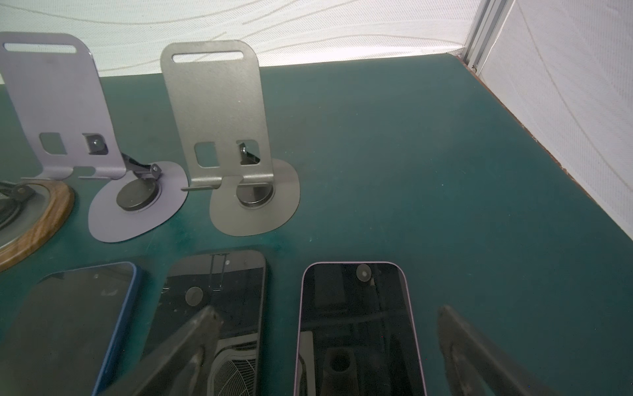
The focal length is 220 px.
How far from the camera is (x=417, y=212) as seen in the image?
0.658 ft

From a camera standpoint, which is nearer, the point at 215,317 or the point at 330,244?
the point at 215,317

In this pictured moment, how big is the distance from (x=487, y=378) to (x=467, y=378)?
1.2cm

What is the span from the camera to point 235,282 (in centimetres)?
16.3

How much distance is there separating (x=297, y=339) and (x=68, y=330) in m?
0.150

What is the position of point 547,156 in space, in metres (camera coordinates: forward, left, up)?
(0.241, -0.239, 0.037)

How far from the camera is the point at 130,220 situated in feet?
0.647

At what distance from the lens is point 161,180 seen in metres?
0.225

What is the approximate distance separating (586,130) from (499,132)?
8.7cm

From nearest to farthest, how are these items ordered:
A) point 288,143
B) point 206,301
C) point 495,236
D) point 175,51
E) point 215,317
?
point 215,317 → point 175,51 → point 206,301 → point 495,236 → point 288,143

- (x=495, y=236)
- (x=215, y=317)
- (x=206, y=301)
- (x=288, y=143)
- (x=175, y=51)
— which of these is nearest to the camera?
(x=215, y=317)

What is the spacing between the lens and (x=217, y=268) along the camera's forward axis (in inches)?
6.63

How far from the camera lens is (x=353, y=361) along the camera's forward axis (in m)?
0.136

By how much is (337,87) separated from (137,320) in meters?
0.321

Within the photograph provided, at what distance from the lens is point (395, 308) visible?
0.153 metres

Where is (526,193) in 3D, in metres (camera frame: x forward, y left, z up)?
(0.212, -0.190, -0.001)

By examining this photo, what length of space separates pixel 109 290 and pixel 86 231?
70 mm

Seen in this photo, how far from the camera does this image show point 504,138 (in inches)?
10.19

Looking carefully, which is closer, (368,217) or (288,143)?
(368,217)

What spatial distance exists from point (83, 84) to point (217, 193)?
110 millimetres

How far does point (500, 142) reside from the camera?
0.255 metres

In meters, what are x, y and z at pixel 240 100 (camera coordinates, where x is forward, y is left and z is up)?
(0.143, 0.055, 0.055)

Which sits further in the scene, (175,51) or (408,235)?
(408,235)
